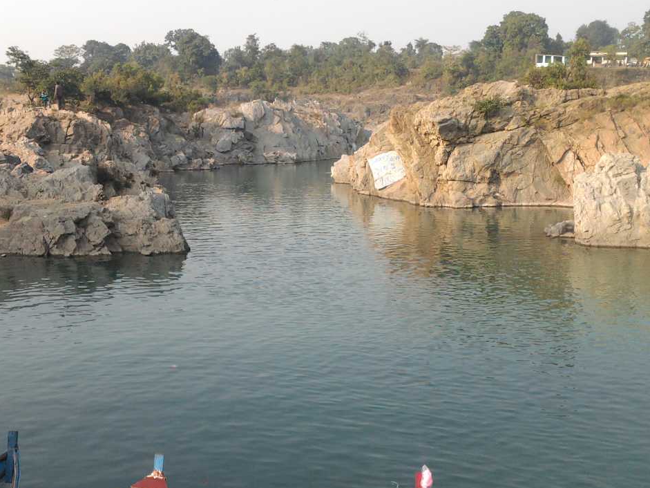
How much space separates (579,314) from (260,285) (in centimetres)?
1505

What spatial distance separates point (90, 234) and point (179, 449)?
24.7m

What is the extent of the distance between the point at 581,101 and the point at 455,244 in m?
23.3

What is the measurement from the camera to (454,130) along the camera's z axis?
61772mm

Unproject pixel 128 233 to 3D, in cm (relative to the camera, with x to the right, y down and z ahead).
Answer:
(-1148, -59, 4211)

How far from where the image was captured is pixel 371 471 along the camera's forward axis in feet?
59.0

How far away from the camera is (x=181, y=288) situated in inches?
1389

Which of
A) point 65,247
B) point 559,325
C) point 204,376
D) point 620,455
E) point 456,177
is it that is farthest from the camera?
point 456,177

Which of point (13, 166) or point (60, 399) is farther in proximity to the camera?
point (13, 166)

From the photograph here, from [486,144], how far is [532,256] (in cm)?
2122

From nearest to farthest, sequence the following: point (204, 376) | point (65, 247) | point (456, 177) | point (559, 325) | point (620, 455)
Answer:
point (620, 455), point (204, 376), point (559, 325), point (65, 247), point (456, 177)

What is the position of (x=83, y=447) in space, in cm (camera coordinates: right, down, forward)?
(-640, 540, 1888)

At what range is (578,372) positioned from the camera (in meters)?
24.8

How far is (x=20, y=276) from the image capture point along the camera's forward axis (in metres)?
36.4

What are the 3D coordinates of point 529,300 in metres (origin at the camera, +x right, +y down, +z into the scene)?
(9.43, 2.61, 33.68)

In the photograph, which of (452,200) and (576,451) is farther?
(452,200)

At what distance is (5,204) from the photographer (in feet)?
140

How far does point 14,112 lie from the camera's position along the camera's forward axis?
6862cm

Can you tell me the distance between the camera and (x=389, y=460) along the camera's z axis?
18546 millimetres

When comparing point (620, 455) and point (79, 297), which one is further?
point (79, 297)

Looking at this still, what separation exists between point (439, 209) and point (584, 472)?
4643 centimetres

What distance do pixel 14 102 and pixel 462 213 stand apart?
50.9 meters

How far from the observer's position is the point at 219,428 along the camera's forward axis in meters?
20.2
